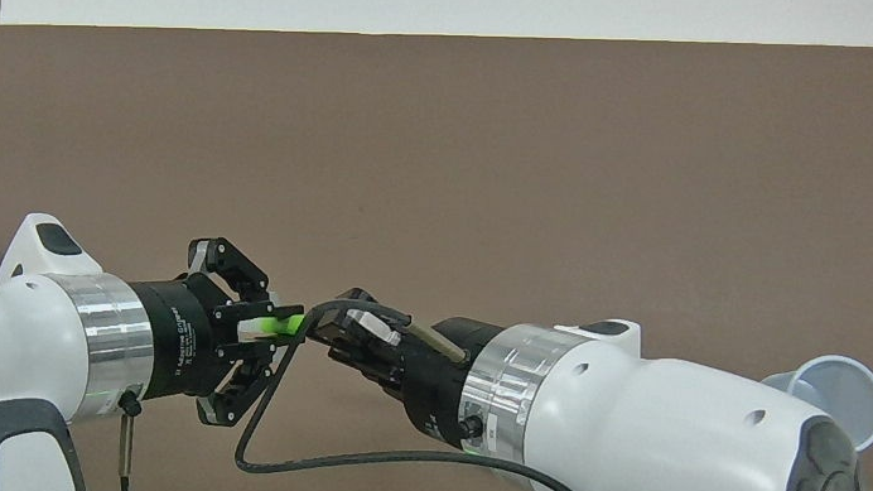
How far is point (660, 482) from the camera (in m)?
0.370
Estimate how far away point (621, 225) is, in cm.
90.3
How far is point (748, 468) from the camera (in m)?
0.347
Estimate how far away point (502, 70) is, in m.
0.929
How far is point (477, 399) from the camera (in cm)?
45.1
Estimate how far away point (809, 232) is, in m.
0.902
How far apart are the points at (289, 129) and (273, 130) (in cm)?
1.8
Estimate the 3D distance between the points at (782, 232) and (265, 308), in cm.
58.6
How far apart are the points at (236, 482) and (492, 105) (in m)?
0.481
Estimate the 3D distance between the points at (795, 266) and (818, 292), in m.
0.035
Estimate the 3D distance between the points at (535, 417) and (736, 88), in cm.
68.2
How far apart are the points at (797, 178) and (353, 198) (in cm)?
47.5
